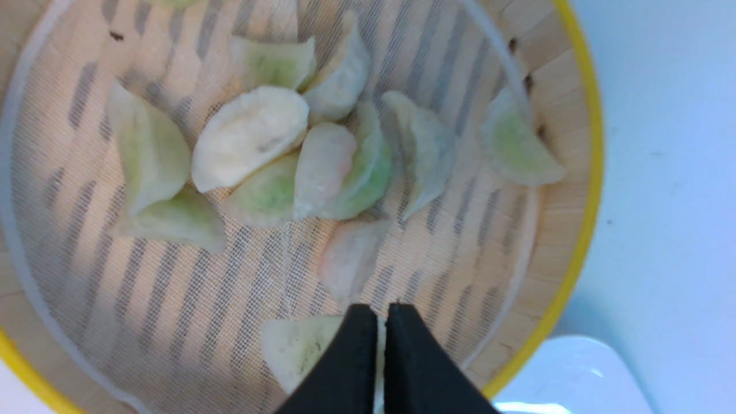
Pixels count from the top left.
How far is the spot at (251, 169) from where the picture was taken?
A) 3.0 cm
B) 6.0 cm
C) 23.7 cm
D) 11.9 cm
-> C
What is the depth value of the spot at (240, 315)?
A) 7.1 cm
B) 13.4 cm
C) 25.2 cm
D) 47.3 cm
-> C
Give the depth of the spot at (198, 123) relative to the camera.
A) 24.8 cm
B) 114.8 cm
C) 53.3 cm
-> A
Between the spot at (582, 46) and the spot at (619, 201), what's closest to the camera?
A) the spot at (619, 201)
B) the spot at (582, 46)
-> B
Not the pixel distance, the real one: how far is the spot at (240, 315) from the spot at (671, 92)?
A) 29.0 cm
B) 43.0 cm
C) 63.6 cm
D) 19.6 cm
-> A
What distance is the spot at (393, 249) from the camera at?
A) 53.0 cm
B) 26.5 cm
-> B
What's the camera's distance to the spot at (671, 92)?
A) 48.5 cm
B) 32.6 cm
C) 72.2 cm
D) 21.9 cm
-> B
